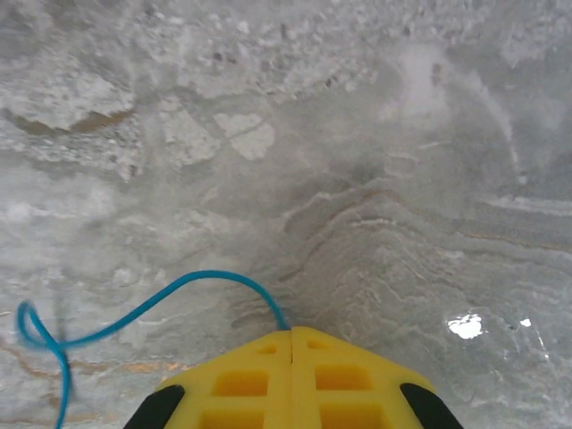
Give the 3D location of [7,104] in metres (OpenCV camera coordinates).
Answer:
(-0.081, -0.032, 0.100)

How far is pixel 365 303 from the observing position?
0.309 feet

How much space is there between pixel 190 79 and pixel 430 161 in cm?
6.7

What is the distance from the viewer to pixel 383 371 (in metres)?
0.067

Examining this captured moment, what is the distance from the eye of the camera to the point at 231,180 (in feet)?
0.312

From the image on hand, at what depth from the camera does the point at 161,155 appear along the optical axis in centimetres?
9.7

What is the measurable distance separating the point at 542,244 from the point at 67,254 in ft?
0.430

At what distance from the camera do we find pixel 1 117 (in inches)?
3.96

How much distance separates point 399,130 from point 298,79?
2.9 centimetres

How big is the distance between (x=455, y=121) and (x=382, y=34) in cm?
2.9

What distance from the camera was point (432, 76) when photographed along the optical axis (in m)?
0.087

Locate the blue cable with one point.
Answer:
(219, 273)

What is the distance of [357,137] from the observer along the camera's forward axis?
0.091 m

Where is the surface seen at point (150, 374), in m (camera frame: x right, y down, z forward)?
(-0.041, 0.048, 0.103)

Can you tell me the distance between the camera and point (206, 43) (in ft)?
0.303
